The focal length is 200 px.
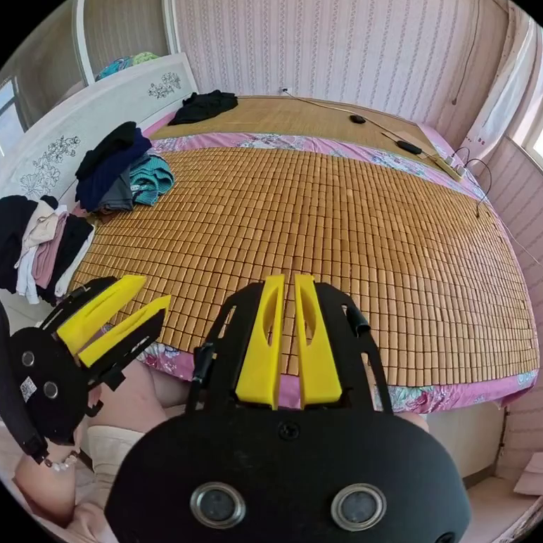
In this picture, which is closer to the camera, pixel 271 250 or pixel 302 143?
pixel 271 250

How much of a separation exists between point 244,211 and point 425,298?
1.875ft

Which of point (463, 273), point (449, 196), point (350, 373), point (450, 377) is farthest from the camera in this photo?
point (449, 196)

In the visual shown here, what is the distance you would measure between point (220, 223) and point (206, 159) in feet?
1.406

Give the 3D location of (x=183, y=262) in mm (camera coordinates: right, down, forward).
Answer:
(-236, -26, 505)

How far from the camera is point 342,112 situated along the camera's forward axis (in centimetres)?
107.7

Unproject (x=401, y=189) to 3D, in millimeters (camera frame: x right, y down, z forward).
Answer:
(505, -329, 636)

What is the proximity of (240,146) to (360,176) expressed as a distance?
21.83 inches

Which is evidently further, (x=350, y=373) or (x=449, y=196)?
(x=449, y=196)

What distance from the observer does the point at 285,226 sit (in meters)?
0.551

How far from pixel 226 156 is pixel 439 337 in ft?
3.246

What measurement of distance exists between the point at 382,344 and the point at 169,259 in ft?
1.889

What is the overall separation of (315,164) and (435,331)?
2.338 feet

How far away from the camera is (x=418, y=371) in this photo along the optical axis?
32.9 cm

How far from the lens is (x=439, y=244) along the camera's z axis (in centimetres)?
49.7

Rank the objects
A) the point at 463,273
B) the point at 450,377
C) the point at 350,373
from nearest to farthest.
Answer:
the point at 350,373, the point at 450,377, the point at 463,273

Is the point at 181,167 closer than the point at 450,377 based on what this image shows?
No

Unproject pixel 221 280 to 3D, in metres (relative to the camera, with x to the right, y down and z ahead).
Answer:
(-0.123, 0.021, 0.473)

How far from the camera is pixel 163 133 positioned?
1.023 metres

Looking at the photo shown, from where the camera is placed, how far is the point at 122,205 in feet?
1.916

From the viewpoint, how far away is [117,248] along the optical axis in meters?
0.551

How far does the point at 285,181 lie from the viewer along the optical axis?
0.658 m

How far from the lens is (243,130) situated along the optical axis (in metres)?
0.919
